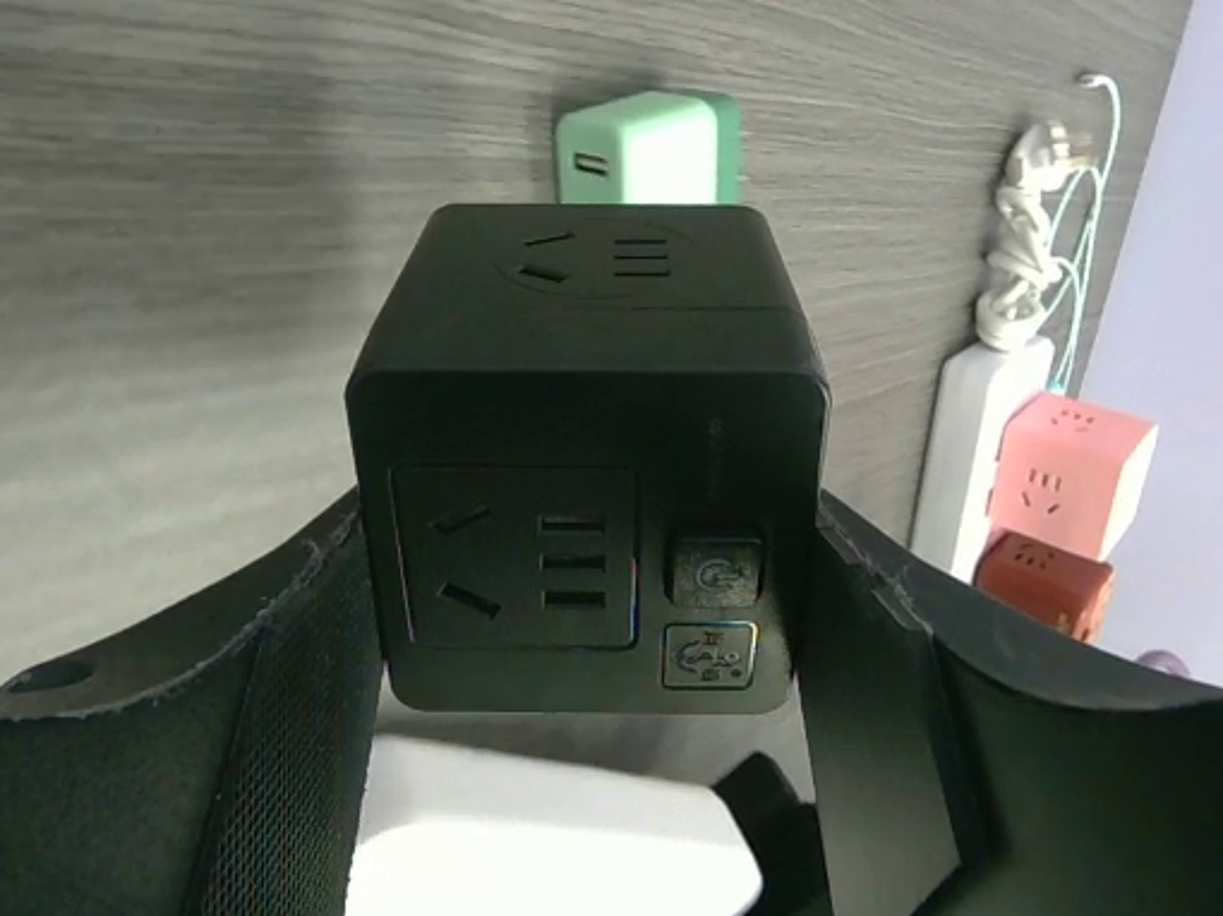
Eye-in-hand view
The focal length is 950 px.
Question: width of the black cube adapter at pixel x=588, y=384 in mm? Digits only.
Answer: 55

